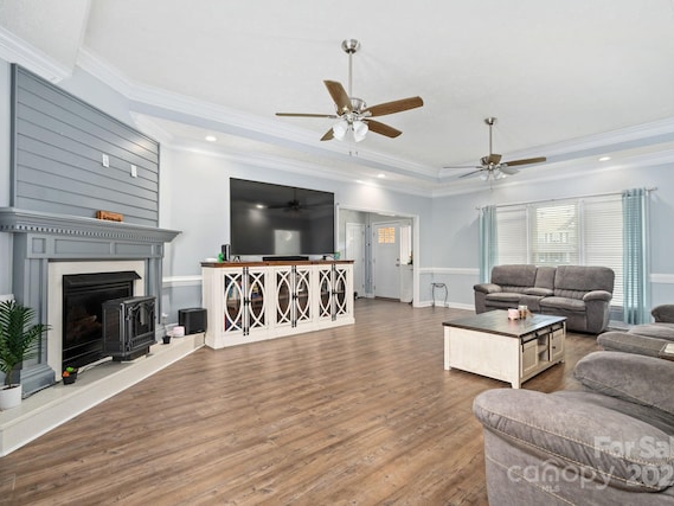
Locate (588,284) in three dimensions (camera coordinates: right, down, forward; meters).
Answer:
(3.92, 0.50, 5.54)

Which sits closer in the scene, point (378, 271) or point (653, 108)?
point (653, 108)

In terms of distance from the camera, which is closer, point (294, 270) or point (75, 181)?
point (75, 181)

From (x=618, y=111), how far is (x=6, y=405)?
21.5ft

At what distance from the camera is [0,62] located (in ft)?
8.13

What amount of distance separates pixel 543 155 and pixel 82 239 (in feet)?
21.0

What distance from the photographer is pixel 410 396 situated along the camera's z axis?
9.50 ft

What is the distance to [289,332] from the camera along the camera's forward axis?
16.6 ft

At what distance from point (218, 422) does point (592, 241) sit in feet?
20.7

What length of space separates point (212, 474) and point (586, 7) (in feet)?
12.8

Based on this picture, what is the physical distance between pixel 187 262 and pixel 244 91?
2.25 m

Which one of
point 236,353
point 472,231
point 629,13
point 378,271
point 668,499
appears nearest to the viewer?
point 668,499

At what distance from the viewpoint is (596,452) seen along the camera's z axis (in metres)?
1.09

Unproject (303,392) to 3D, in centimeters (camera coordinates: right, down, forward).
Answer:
(-28, 117, 298)

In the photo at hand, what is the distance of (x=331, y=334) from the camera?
5.13m

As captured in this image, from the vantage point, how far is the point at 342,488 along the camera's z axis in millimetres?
1758

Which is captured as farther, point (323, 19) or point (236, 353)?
point (236, 353)

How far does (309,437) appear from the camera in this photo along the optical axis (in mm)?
2246

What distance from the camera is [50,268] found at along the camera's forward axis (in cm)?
282

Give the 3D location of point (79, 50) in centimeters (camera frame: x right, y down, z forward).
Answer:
(-218, -172, 301)

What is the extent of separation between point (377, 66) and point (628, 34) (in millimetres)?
2031

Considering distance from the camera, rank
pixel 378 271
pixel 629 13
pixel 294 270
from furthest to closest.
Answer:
pixel 378 271 > pixel 294 270 > pixel 629 13

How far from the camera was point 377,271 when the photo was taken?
380 inches
